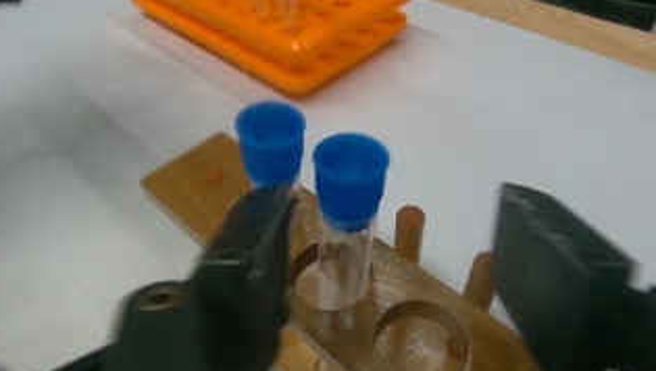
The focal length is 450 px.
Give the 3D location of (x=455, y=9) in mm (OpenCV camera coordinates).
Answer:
(114, -157, 401)

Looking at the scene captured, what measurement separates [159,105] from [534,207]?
30.5 centimetres

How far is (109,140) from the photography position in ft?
1.019

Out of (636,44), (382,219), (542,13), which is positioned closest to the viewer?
(382,219)

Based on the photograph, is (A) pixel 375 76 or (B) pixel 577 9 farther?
(B) pixel 577 9

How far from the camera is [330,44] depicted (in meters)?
0.300

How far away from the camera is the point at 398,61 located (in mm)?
350

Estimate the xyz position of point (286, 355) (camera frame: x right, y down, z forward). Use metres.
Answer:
(-0.016, 0.068, 0.180)

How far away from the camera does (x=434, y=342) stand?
11.3cm

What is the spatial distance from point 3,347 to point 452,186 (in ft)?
0.779

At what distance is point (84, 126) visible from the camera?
1.062 ft

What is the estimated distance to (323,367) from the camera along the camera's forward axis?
17.0 cm

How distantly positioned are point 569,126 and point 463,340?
8.89 inches

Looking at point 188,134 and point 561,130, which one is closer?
point 561,130

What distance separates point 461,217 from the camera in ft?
0.789

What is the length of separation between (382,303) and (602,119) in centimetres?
24.7

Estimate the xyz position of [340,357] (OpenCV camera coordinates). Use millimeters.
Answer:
(3, 41, 108)

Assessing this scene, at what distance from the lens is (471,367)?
10.2cm

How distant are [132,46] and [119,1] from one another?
0.102 metres

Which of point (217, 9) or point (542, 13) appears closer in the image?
point (217, 9)

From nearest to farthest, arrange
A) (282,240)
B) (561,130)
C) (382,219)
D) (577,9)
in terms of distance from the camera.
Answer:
1. (282,240)
2. (382,219)
3. (561,130)
4. (577,9)

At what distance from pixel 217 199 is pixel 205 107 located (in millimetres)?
198

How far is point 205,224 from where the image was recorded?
0.140m
